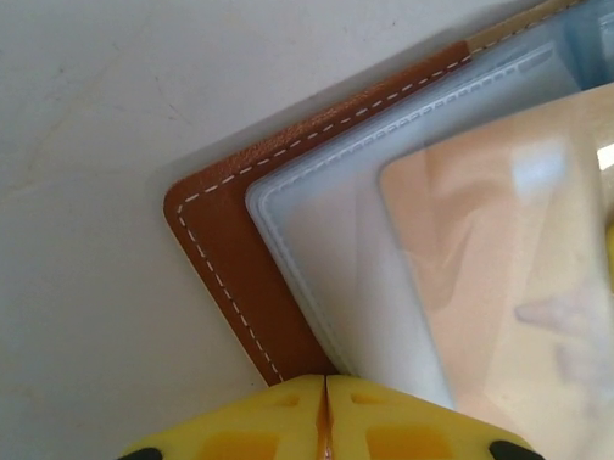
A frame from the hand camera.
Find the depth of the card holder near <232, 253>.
around 8.1 centimetres
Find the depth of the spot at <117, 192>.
around 7.5 centimetres
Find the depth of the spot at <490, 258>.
around 8.4 centimetres
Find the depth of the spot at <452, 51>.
around 8.2 centimetres
